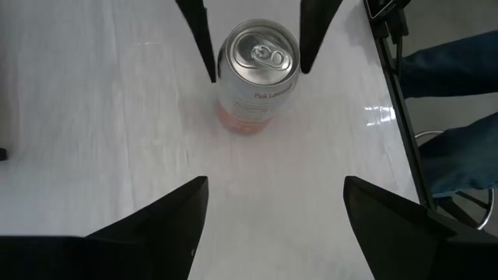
from the fingertips, is the can located at (258,55) under 20 centimeters away
[A] Yes
[B] No
A
